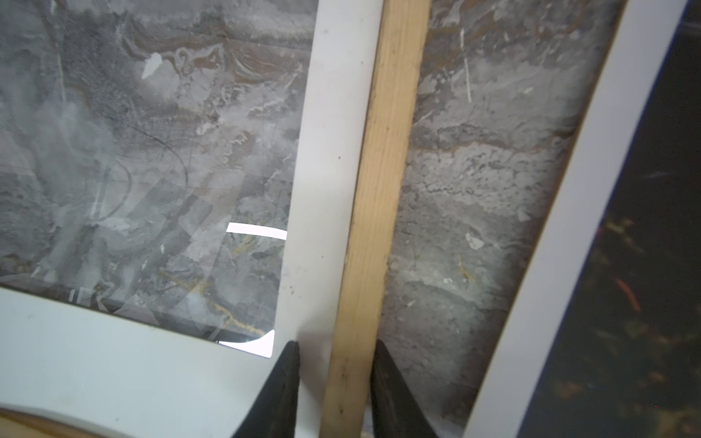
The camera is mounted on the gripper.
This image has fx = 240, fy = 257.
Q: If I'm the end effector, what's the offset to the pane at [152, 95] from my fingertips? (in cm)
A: Approximately 8.2 cm to the left, 8.3 cm up and 6.3 cm forward.
